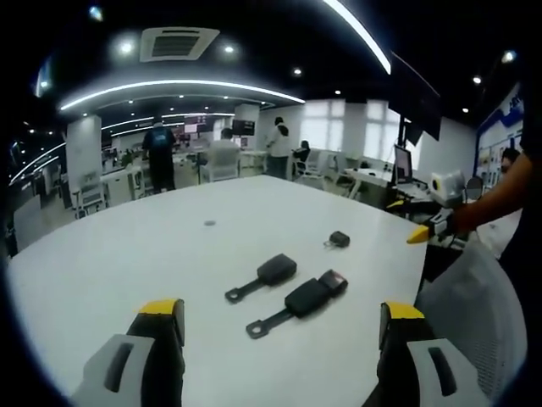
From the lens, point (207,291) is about 314 mm away.
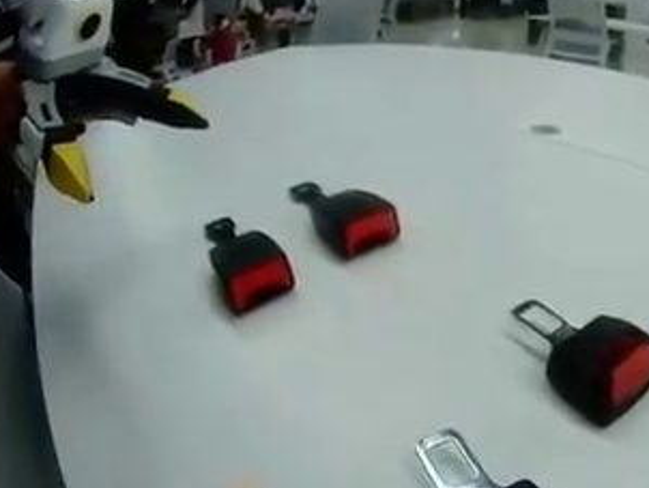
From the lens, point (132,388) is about 277 mm away.
